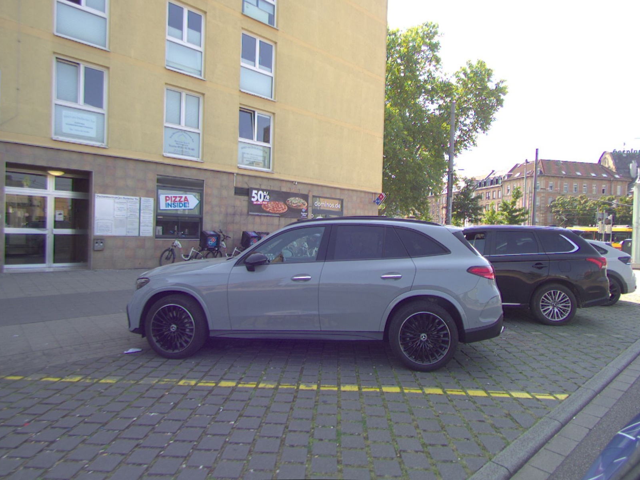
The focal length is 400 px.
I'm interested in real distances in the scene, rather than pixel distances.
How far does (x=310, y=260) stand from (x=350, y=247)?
0.48 m

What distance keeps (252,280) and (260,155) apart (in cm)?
1145

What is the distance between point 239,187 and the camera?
14.6 meters

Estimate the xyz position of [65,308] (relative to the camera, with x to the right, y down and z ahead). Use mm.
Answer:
(-4396, 1136, 6774)

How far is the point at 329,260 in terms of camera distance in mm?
4524

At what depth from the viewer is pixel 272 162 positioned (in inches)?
615

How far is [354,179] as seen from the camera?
61.3ft

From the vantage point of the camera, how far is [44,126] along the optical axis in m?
10.4

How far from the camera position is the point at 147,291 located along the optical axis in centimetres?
464

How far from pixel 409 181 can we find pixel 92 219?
71.3 ft

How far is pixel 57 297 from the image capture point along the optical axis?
7.63m

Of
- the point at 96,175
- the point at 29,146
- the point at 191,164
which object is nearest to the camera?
the point at 29,146

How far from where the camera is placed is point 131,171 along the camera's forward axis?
1200cm

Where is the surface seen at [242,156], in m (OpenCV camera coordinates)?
(-2.92, -3.00, 14.78)

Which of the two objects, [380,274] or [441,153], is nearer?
[380,274]

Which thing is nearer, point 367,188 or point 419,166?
point 367,188

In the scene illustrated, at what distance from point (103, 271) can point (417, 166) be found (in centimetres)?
2167

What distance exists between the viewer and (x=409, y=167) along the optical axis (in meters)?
30.4

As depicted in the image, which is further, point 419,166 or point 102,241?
point 419,166

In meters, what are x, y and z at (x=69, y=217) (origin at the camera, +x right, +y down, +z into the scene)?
(-9.49, -0.82, 14.82)

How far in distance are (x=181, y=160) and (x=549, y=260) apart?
35.5 ft

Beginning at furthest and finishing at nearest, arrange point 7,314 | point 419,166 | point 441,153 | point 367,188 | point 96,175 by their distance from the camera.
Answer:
point 441,153 → point 419,166 → point 367,188 → point 96,175 → point 7,314

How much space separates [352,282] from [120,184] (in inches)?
391
